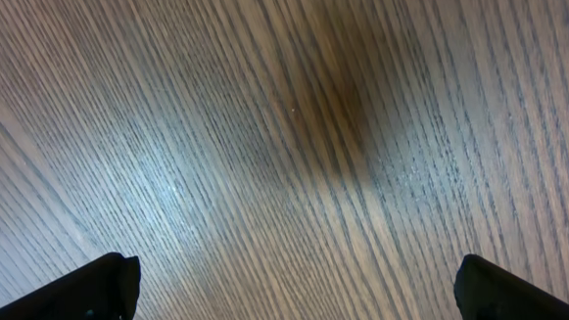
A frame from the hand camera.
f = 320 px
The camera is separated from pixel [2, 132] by 17 cm.
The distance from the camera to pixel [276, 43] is 15 cm.
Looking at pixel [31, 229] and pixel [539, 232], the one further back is pixel [31, 229].
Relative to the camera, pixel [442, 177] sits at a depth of 16 cm.
